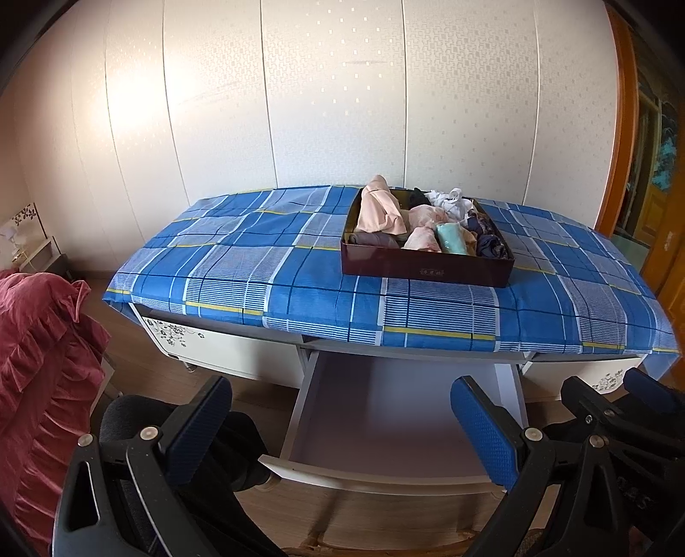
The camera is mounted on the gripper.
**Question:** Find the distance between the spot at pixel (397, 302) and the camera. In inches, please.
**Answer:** 14.5 in

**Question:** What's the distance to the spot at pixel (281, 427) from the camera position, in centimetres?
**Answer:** 64.9 cm

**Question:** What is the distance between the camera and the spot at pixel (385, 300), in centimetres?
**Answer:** 37.4 cm

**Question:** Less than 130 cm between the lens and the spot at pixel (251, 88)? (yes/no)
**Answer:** yes

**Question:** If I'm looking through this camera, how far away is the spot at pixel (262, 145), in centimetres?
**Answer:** 68.3 cm

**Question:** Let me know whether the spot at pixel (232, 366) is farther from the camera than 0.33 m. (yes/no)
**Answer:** yes

